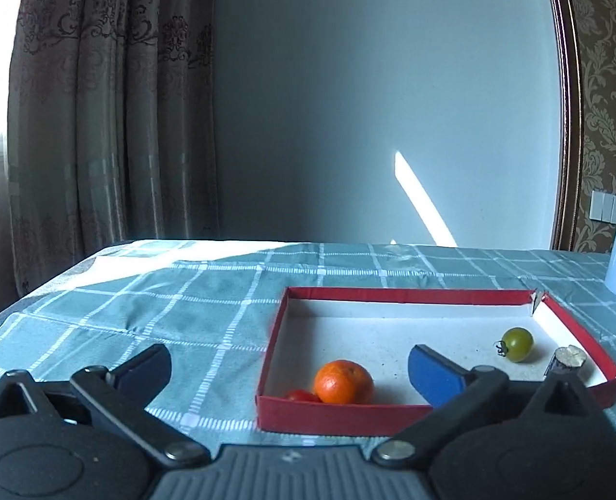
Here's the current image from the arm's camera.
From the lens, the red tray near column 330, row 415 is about 217 mm away.
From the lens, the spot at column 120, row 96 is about 848 mm away.
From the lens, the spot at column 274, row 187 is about 1290 mm away.
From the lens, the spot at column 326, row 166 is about 1218 mm away.
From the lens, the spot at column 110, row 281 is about 473 mm away.
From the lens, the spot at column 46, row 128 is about 676 mm away.
